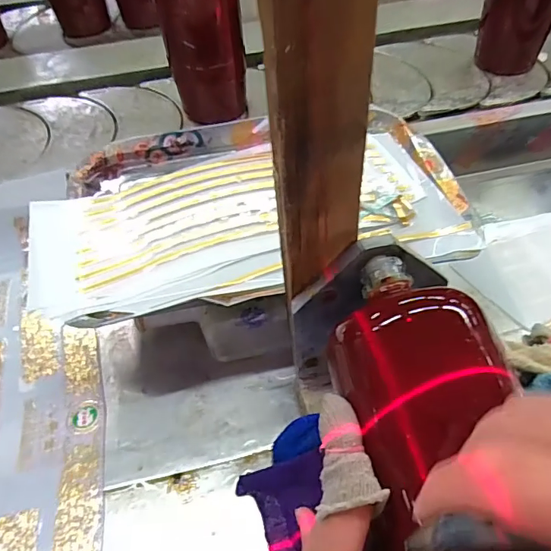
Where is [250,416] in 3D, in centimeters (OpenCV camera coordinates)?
(-1.8, 10.0, 32.8)

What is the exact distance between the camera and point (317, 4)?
16.4cm

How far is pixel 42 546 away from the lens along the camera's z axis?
0.920 ft

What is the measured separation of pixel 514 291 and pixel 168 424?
297 mm

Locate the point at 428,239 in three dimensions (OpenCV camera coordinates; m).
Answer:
(0.114, -0.027, 0.343)

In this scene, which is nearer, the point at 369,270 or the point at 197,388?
the point at 369,270

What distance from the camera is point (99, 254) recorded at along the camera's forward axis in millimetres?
351

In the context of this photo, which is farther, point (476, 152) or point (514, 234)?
point (476, 152)

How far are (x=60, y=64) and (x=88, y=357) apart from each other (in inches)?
17.76

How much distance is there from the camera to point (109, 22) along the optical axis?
73.6 centimetres

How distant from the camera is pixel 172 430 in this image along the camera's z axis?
0.326m

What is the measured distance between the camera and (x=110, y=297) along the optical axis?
326 millimetres

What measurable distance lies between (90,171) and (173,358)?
184 millimetres

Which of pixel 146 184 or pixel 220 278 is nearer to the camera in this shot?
pixel 220 278

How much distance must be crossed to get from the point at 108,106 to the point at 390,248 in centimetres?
46.6

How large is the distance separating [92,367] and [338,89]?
286 millimetres

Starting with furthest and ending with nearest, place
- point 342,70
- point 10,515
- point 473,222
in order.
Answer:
point 473,222 > point 10,515 > point 342,70

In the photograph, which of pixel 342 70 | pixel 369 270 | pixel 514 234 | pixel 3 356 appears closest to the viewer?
pixel 342 70

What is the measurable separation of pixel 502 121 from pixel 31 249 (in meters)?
0.465

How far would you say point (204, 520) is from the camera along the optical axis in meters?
0.283

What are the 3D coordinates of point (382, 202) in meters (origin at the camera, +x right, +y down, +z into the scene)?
(0.086, -0.059, 0.374)

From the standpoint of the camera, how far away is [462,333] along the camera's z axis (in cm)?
21.5

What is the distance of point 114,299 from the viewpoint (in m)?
0.325
